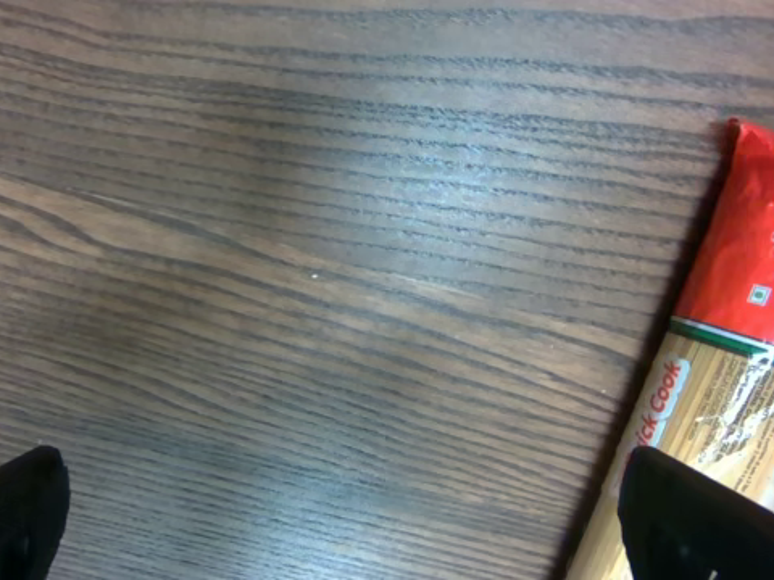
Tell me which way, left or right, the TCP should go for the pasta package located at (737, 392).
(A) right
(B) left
A
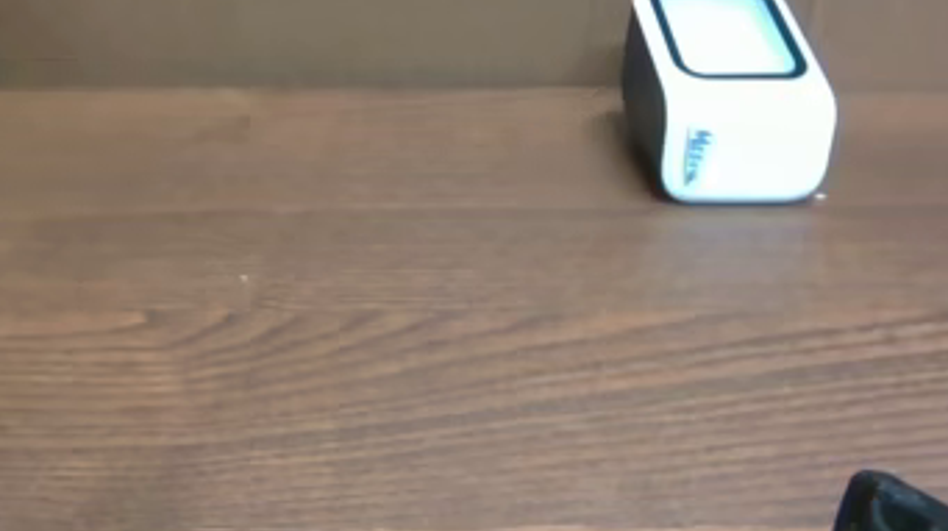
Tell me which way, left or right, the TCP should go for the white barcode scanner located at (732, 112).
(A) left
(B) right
B
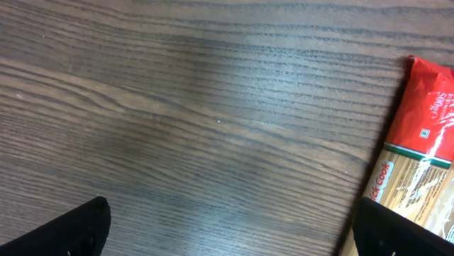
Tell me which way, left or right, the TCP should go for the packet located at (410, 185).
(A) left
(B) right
B
